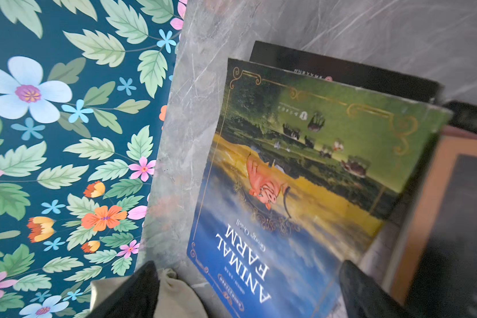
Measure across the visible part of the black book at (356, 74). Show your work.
True size ≈ 14.6 cm
Opposite edges: (252, 50), (438, 93)
Size in pixels = √((438 - 252)² + (93 - 50)²) = 191 px
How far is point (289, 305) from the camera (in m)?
0.139
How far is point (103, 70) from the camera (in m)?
0.297
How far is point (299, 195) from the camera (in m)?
0.131
